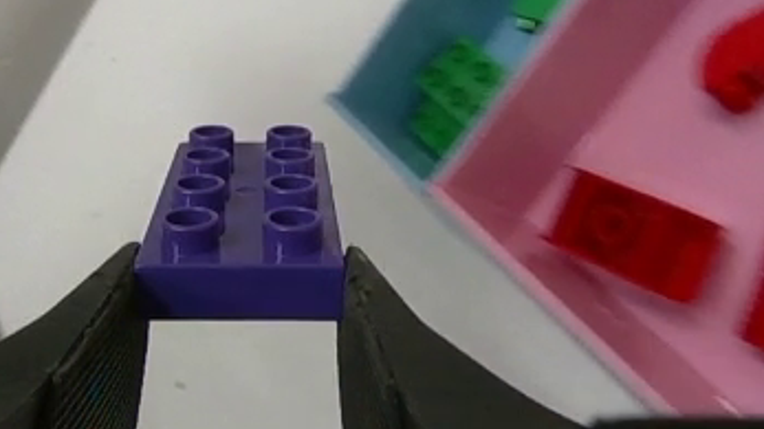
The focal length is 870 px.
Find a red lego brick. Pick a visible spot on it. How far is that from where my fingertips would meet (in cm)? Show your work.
Where the fingertips would meet: at (243, 267), depth ≈ 14.9 cm
Red lego brick: at (615, 225), depth ≈ 32.3 cm
Forward = object depth − fingertip depth = 32.3 − 14.9 = 17.4 cm
Right of the fingertips ≈ 13.2 cm
Down from the fingertips ≈ 0.4 cm
Distance = √(forward² + right² + down²) = √(17.4² + 13.2² + 0.4²) = 21.8 cm
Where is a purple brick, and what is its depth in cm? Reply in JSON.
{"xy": [247, 247], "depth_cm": 13.7}
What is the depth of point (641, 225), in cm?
31.5
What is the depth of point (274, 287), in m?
0.130
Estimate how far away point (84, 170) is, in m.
0.660
